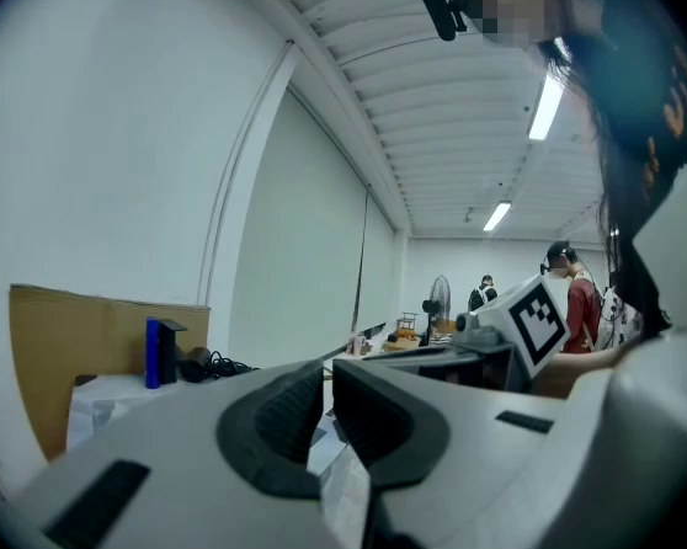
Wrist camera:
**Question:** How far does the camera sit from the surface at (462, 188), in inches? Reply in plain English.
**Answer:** From the viewpoint of this photo, the surface at (462, 188) is 99.8 in away.

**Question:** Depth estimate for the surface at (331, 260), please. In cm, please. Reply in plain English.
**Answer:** The surface at (331, 260) has a depth from the camera of 161.1 cm.

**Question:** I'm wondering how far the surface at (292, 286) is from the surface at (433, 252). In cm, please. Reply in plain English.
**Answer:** The surface at (433, 252) and the surface at (292, 286) are 388.6 cm apart.

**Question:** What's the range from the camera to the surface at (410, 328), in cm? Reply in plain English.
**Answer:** In camera coordinates, the surface at (410, 328) has a depth of 370.2 cm.

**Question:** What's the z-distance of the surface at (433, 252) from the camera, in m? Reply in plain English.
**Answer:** The camera is separated from the surface at (433, 252) by 4.142 m.

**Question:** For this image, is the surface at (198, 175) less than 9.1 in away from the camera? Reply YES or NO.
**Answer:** NO.

